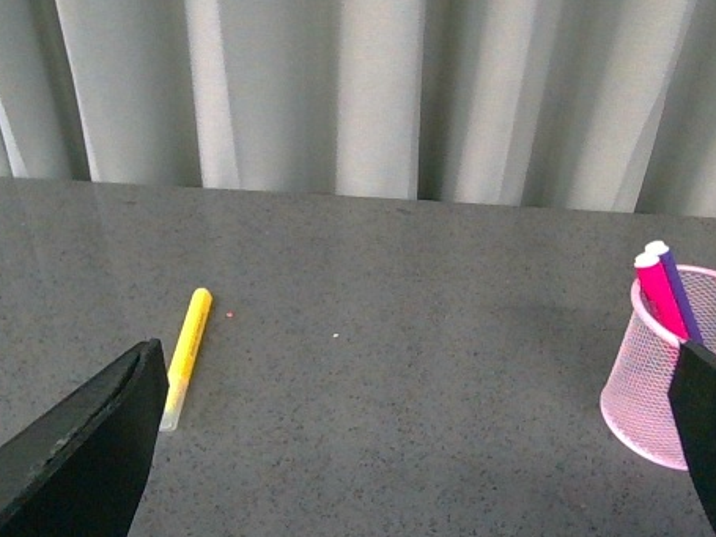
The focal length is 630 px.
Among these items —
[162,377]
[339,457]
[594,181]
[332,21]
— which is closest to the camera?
[162,377]

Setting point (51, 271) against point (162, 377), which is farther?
point (51, 271)

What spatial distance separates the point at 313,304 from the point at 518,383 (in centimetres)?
17.1

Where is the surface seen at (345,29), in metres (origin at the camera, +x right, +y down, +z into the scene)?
(-0.012, -0.226, 0.580)

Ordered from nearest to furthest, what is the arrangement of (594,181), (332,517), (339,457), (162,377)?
(162,377), (332,517), (339,457), (594,181)

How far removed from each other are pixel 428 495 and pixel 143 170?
47.5 centimetres

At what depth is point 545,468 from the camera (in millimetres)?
393

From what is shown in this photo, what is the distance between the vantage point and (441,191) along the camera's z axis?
2.280 ft

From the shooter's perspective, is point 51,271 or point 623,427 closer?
point 623,427

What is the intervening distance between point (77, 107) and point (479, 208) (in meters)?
0.424

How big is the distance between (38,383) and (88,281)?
12.0cm

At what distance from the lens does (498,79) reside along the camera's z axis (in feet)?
1.934

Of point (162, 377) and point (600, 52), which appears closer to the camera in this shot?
point (162, 377)

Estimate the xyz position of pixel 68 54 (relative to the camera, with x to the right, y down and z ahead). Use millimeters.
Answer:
(-270, -200, 571)

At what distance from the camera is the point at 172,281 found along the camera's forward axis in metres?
0.533

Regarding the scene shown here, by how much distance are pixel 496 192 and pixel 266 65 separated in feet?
0.892

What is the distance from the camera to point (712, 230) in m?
0.656

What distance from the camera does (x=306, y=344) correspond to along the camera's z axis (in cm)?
47.5

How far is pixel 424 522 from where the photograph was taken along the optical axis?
0.359 meters

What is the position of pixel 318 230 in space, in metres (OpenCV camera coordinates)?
(-0.038, -0.037, 0.616)

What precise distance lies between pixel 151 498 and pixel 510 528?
20.3cm

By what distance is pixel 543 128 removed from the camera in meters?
0.650

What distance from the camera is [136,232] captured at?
597 mm
